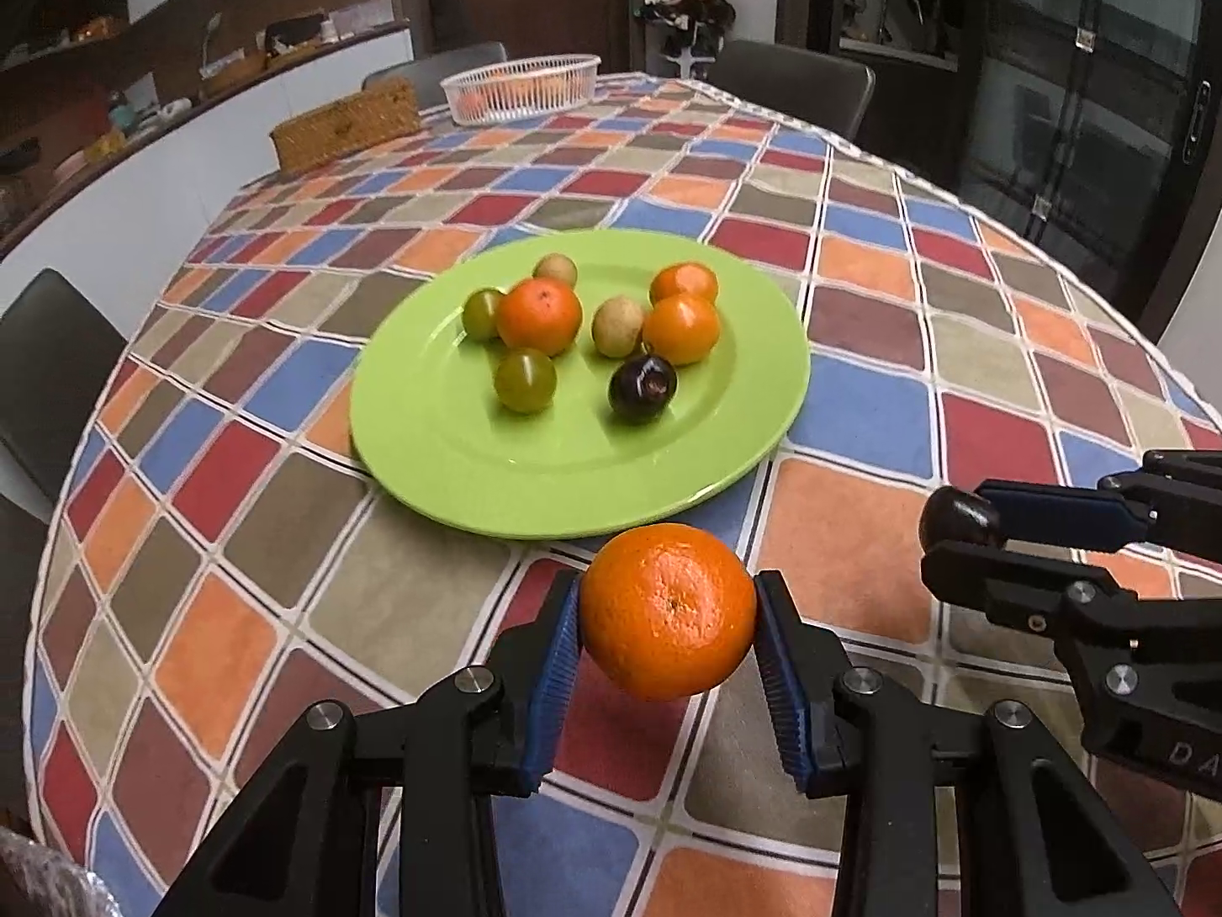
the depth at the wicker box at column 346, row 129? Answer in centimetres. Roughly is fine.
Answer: 60 cm
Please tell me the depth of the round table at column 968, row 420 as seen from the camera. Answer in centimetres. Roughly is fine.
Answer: 23 cm
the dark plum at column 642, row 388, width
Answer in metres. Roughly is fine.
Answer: 0.03 m
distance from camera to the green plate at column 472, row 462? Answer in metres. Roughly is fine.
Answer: 0.20 m
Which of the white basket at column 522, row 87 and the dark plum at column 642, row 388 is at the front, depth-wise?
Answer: the dark plum
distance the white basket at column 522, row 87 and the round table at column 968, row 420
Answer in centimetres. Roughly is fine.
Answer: 76 cm
